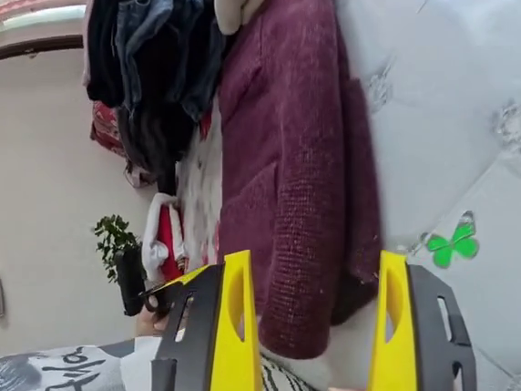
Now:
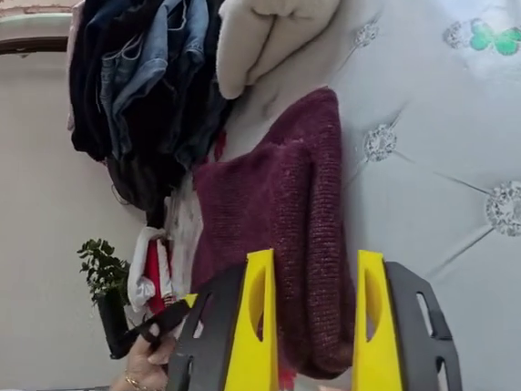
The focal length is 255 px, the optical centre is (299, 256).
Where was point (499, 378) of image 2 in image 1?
[486, 84]
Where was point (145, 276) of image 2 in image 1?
[158, 239]
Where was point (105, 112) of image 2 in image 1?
[118, 56]
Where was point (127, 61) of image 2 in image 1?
[140, 7]
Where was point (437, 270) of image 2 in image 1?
[398, 38]
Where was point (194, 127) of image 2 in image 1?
[198, 72]
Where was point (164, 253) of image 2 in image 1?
[176, 217]
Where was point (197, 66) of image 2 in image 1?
[198, 11]
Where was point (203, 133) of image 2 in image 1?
[206, 80]
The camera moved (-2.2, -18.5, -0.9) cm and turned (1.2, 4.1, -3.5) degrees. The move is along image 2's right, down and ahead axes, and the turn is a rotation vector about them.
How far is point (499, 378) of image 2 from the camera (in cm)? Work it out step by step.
Match in image 1: (486, 84)
Lens distortion: too large to triangulate
Estimated depth: about 13.4 cm
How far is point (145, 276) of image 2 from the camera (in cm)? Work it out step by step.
Match in image 1: (158, 239)
Lens distortion: too large to triangulate
Estimated depth: about 104.6 cm
